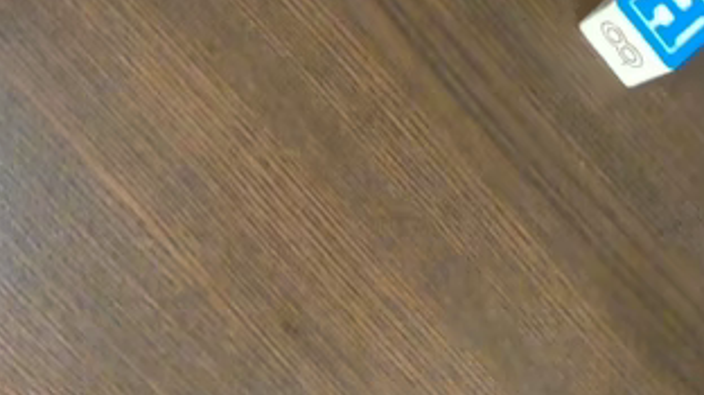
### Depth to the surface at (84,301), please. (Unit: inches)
9.6 in

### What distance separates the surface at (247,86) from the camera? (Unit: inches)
9.9 in

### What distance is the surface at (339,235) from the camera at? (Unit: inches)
9.9 in

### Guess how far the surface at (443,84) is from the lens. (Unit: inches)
10.2 in

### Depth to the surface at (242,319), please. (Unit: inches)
9.8 in

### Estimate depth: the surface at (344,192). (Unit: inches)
10.0 in

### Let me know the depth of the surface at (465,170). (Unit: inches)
10.1 in

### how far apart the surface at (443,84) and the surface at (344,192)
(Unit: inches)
2.0 in

